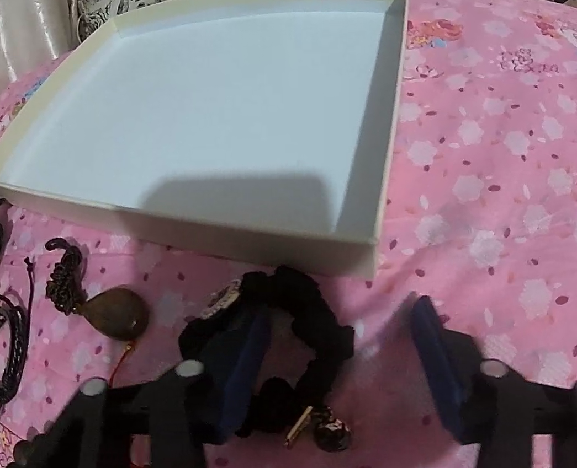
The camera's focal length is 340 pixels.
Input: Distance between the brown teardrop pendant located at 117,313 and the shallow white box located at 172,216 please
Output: 5.6 cm
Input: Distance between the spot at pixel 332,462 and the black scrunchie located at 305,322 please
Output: 5.3 cm
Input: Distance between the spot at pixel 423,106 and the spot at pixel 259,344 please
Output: 15.3 cm
